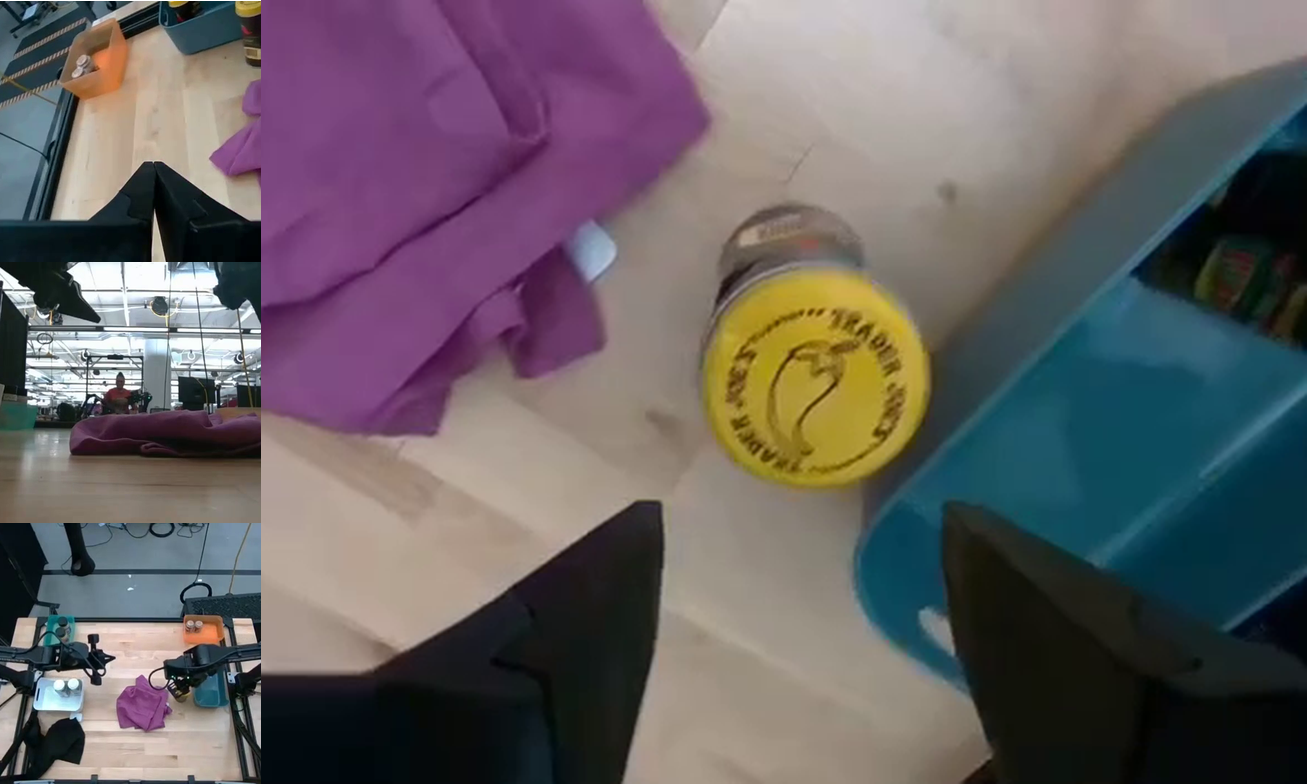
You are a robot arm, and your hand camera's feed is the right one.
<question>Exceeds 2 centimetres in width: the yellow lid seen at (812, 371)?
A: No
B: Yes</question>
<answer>B</answer>
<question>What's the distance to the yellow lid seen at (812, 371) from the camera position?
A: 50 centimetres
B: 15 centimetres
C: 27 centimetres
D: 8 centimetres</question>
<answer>B</answer>
